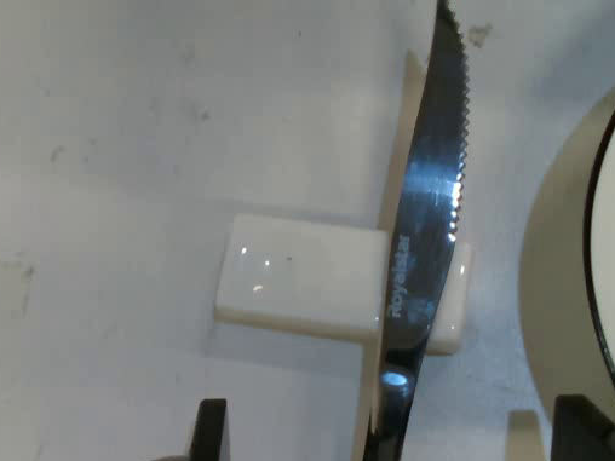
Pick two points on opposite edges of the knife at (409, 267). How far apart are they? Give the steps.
Actual size ≈ 1.6 cm
Edges: (389, 265), (447, 273)
Size in the image = sqrt((447 - 389)^2 + (273 - 265)^2) = 59 px
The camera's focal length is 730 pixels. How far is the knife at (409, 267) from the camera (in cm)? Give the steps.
Distance from the camera = focal length * actual size / size in the image = 730 * 1.6 / 59 = 19.8 cm
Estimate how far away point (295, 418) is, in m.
0.225
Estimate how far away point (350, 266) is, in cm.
21.9
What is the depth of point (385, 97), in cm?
24.0
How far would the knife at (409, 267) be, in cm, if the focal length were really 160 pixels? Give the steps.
Distance from the camera = focal length * actual size / size in the image = 160 * 1.6 / 59 = 4.3 cm
